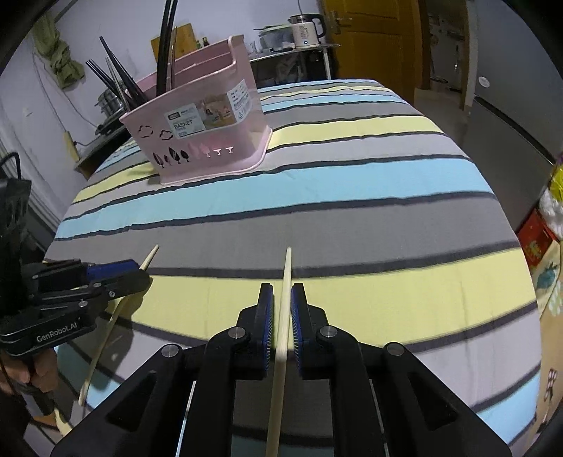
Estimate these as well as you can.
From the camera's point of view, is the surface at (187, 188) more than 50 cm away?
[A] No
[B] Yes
A
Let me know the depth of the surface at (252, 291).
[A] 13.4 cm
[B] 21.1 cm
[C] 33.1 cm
A
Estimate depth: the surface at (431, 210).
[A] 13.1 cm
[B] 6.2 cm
A
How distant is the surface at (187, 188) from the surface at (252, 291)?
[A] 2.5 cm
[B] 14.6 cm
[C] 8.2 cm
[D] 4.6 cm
B
